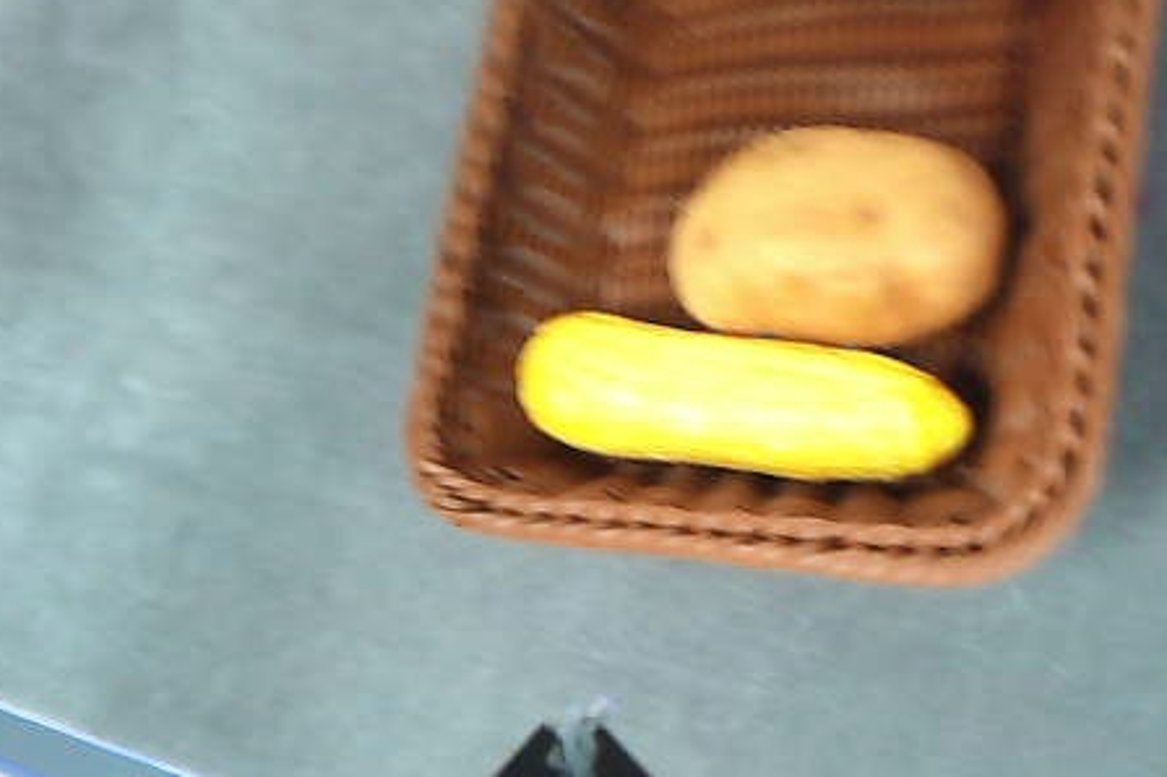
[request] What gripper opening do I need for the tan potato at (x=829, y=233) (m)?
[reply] approximately 0.056 m
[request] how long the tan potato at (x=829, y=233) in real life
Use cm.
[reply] approximately 8.8 cm
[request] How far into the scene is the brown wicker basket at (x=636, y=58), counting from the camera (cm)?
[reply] approximately 39.7 cm
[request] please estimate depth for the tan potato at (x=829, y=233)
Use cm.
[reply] approximately 30.6 cm
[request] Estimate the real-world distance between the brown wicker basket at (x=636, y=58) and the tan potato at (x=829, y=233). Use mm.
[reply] approximately 131 mm
